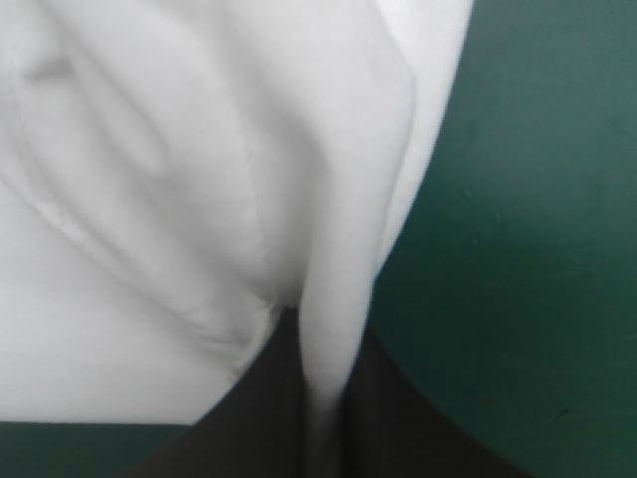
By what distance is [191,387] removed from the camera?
0.443 ft

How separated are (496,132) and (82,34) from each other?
0.088 meters

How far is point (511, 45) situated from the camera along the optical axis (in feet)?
0.342

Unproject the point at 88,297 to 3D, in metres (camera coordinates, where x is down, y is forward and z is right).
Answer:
(0.021, 0.130, -0.060)

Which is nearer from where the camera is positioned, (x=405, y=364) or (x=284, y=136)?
(x=284, y=136)

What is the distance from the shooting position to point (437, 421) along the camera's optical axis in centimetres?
7.4

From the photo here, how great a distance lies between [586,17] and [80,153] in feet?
0.359

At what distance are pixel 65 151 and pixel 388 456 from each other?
8.9cm

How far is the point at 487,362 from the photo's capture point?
0.428 feet

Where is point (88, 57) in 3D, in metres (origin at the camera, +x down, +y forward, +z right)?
(-0.031, 0.098, -0.045)

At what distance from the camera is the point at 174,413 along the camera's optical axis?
0.140m

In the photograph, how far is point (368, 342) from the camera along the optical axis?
101mm

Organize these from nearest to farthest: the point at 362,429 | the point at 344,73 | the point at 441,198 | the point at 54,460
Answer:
the point at 362,429, the point at 344,73, the point at 441,198, the point at 54,460

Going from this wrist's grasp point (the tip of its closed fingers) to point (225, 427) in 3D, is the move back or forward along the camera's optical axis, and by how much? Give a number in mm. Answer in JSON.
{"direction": "back", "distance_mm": 51}

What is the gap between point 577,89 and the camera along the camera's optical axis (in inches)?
4.15

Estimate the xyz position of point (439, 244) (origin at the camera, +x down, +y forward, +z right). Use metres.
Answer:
(0.007, 0.121, 0.030)

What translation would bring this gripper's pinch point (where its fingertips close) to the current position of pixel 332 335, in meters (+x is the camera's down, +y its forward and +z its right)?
(-0.008, -0.024, 0.002)

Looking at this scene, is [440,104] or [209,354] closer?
[440,104]

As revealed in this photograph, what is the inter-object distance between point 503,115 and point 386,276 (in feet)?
0.156

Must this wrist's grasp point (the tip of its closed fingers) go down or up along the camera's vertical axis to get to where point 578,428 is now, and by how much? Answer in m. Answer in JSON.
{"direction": "down", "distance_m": 0.025}

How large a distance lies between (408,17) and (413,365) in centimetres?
8.8

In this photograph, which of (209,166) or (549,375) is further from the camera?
(549,375)

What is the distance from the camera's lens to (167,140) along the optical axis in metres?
0.100

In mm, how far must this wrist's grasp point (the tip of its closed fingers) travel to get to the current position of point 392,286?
23

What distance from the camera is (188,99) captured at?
97 mm

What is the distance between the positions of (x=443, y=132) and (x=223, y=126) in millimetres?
49

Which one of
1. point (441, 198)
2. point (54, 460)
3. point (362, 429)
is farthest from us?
point (54, 460)
